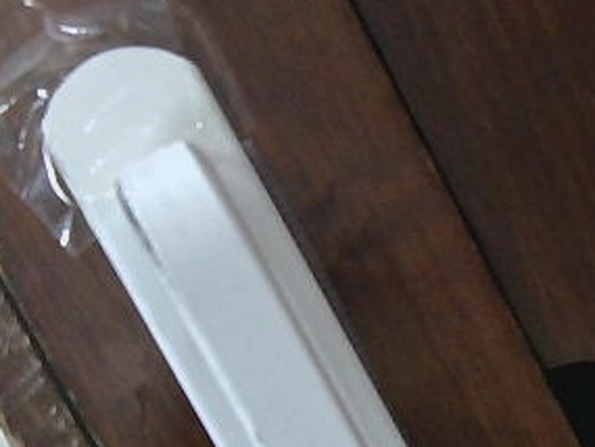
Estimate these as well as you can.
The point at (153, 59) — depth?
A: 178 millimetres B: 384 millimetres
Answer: A
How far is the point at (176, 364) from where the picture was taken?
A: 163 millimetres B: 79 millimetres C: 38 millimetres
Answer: A
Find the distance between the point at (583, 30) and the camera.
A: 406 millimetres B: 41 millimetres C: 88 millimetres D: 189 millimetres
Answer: D
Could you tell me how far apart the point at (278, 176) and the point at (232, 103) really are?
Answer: 15 millimetres
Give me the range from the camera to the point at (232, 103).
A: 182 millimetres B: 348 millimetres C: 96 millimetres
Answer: A
